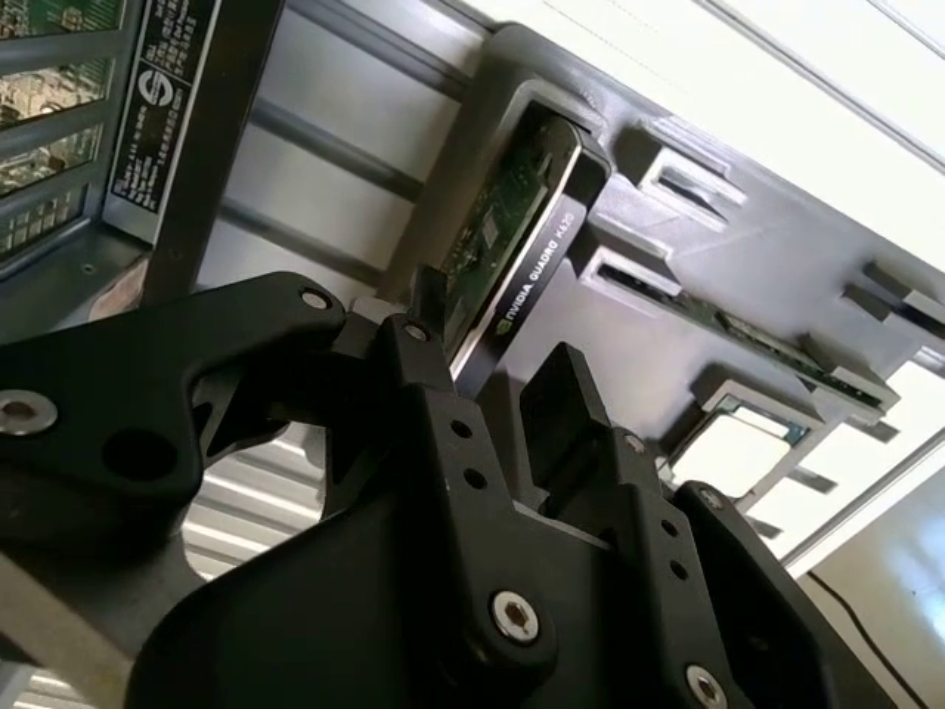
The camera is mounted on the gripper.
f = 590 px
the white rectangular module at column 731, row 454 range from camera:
25.8 centimetres
